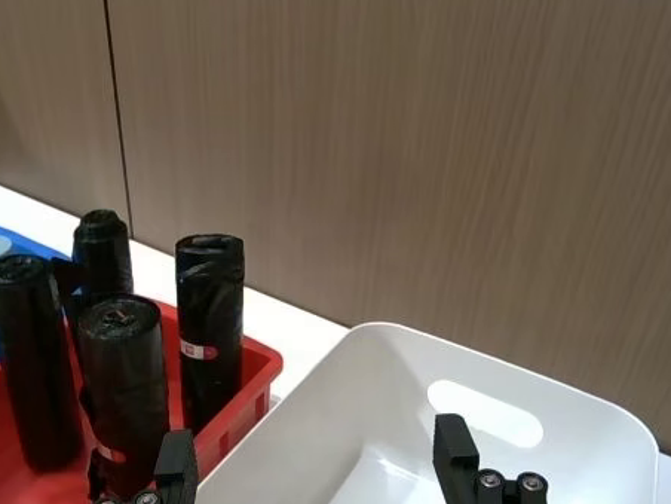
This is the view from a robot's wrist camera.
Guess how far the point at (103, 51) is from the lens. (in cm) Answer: 63.1 cm
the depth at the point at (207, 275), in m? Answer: 0.379 m
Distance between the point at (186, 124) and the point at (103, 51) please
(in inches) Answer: 5.2 in
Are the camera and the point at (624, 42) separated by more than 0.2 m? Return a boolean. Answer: true
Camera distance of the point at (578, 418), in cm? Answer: 37.0 cm
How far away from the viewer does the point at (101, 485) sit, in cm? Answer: 36.8 cm
